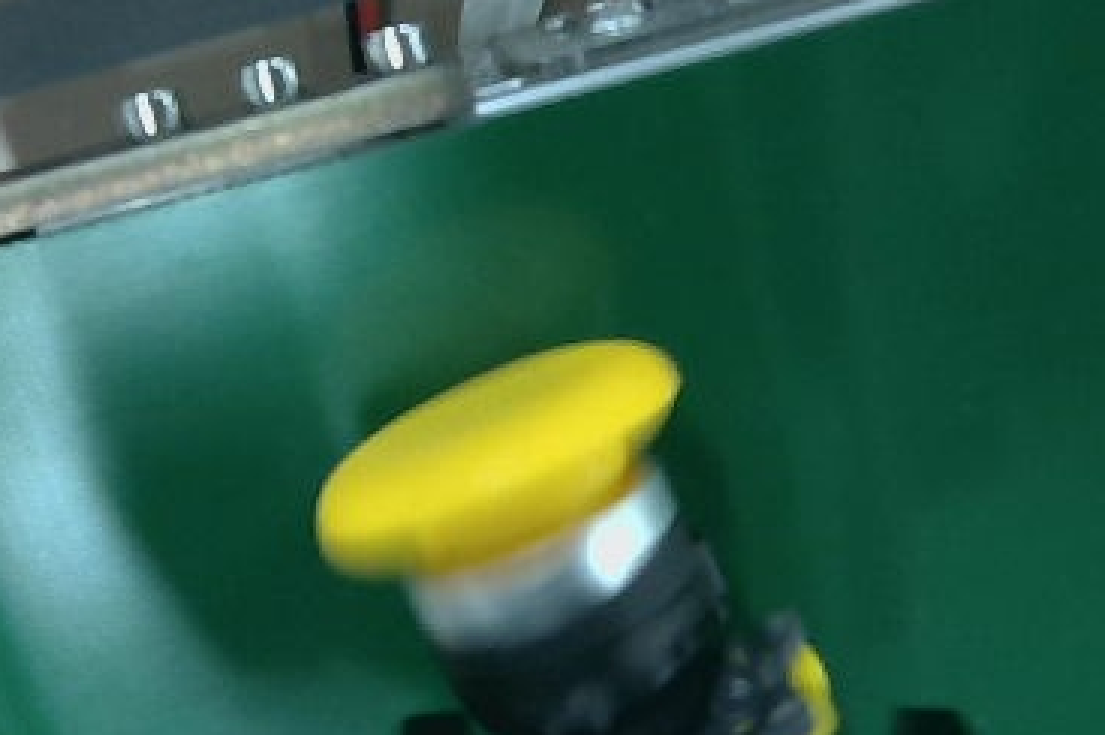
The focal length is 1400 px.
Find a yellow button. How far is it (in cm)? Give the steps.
Location: (516, 453)
Opposite edges: (320, 538), (678, 387)
Size in pixels = √((678 − 320)² + (538 − 387)²) = 389 px
Real size ≈ 4.2 cm
Depth = focal length × real size / size in pixels = 1400 × 4.2 / 389 = 15.1 cm
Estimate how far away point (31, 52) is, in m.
0.15
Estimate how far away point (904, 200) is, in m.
0.16
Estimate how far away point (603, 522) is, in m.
0.14
